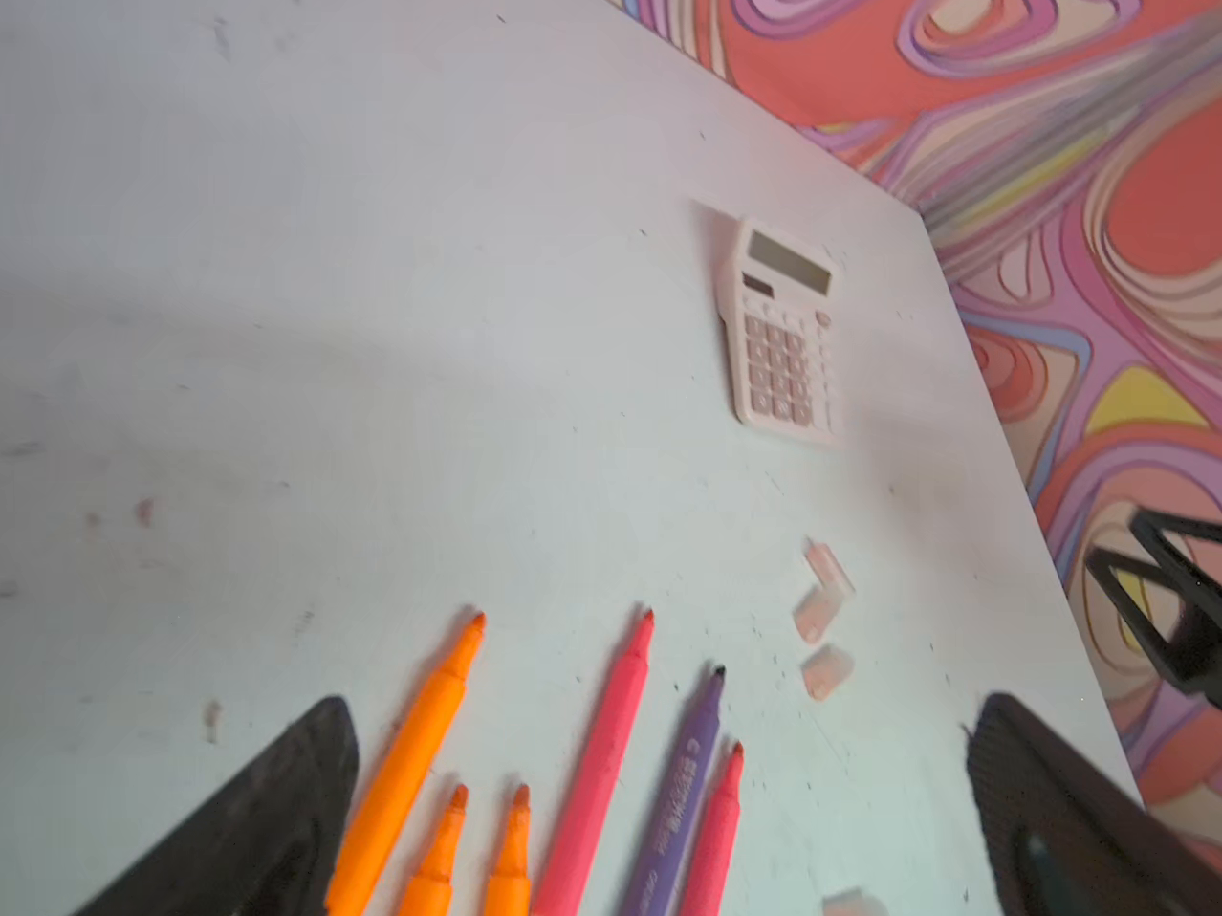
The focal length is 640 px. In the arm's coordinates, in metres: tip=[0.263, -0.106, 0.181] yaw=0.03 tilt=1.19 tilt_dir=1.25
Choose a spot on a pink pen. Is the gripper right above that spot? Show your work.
Pink pen: at (584, 814)
Where the gripper would land: (297, 798)
Error right in the picture ~ 0.102 m
Error up in the picture ~ -0.003 m
Picture right, in the arm's axes = (cos(yaw), sin(yaw)) = (cos(0.03), sin(0.03)) = (1.000, 0.030)
Picture up, in the arm's axes = (-sin(yaw), cos(yaw)) = (-0.030, 1.000)
Move = error right * picture right + error up * picture up = 0.102 * (1.000, 0.030) + (-0.003) * (-0.030, 1.000) = (0.102, 0.000) m
Goal = tip + move = (0.263, -0.106) + (0.102, 0.000) = (0.365, -0.106) m
Length of the move = sqrt(0.102**2 + 0.000**2) = 0.102 m
Lined up (within 0.02 m)? 0.102 >= 0.02, so no
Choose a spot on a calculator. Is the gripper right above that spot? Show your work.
Calculator: at (775, 283)
Where the gripper would land: (297, 798)
Error right in the picture ~ 0.231 m
Error up in the picture ~ 0.307 m
Picture right, in the arm's axes = (cos(yaw), sin(yaw)) = (cos(0.03), sin(0.03)) = (1.000, 0.030)
Picture up, in the arm's axes = (-sin(yaw), cos(yaw)) = (-0.030, 1.000)
Move = error right * picture right + error up * picture up = 0.231 * (1.000, 0.030) + 0.307 * (-0.030, 1.000) = (0.222, 0.314) m
Goal = tip + move = (0.263, -0.106) + (0.222, 0.314) = (0.485, 0.208) m
Length of the move = sqrt(0.222**2 + 0.314**2) = 0.385 m
Lined up (within 0.02 m)? 0.385 >= 0.02, so no
